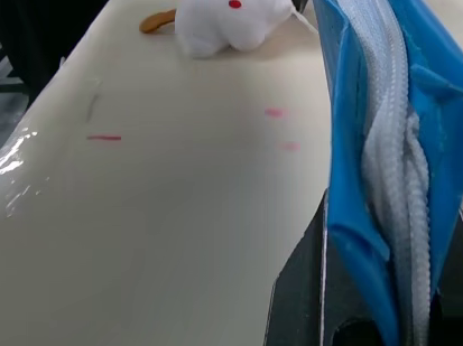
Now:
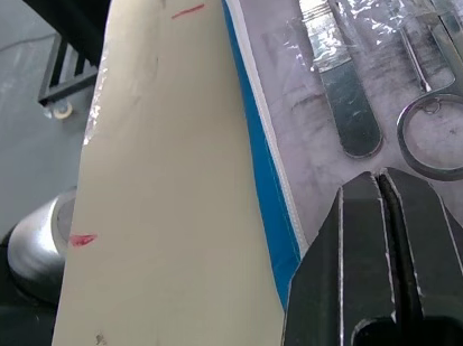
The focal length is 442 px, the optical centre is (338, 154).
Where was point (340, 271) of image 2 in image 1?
on the gripper
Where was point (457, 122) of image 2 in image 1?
out of view
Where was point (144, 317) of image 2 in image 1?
out of view
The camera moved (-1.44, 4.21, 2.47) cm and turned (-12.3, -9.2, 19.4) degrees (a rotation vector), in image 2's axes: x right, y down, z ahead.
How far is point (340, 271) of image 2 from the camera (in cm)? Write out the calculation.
In image 1: it moves with the camera, so can't triangulate
Depth by eye ≈ 6.2 cm
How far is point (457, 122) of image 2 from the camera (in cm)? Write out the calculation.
In image 1: out of view, so can't triangulate
Depth by eye ≈ 10.8 cm
